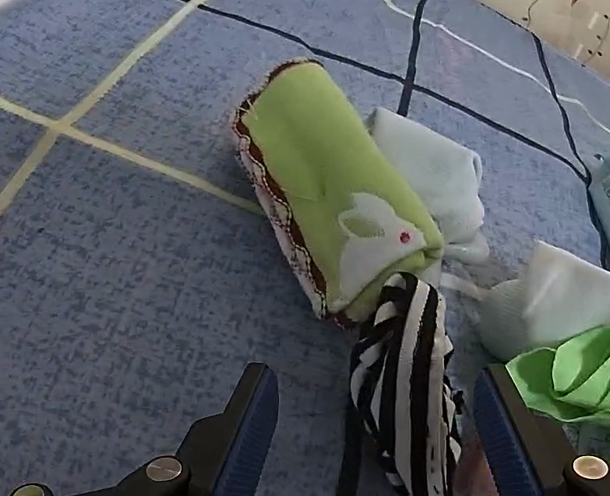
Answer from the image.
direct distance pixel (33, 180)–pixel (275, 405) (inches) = 6
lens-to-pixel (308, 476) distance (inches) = 6
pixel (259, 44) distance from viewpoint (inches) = 12
